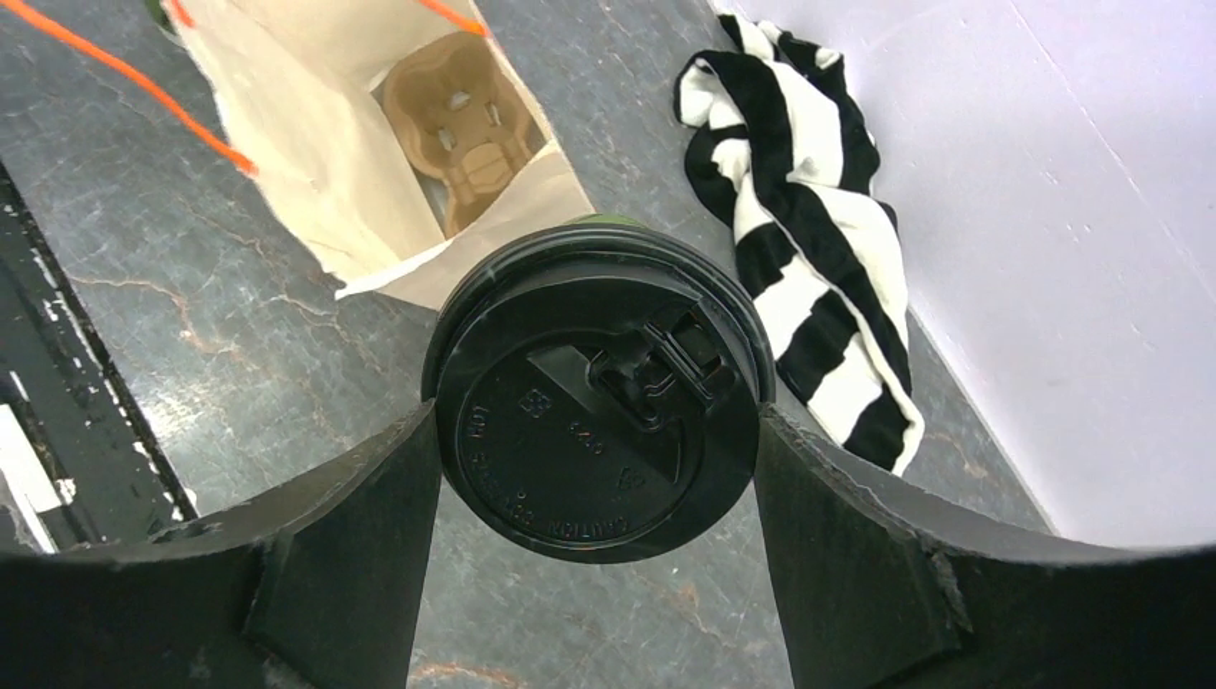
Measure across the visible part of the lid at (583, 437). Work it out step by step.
True size ≈ 8.4 cm
Edges: (552, 556), (639, 227)
Size in the image = √((639 − 552)² + (556 − 227)²) = 340 px
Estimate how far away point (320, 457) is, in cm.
42.9
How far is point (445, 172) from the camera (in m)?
0.45
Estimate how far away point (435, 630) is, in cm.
42.4
